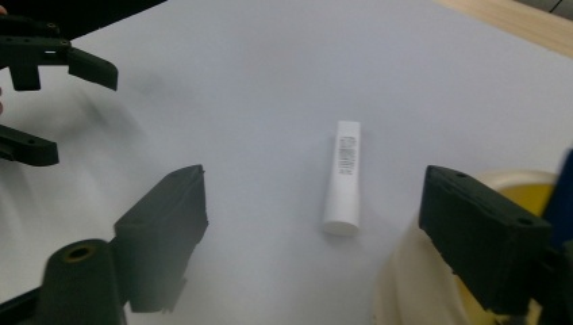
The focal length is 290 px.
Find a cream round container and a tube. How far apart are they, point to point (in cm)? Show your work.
Cream round container: at (418, 285), depth ≈ 9.9 cm
Tube: at (343, 176), depth ≈ 20.5 cm
Difference across the image ≈ 3.2 cm
Depth difference = 20.5 - 9.9 = 10.6 cm
Straight-line distance = sqrt(difference across the image^2 + depth difference^2) = sqrt(3.2^2 + 10.6^2) = 11.1 cm
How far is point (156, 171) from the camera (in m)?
0.248
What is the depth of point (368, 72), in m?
0.292
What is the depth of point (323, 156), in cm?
24.2
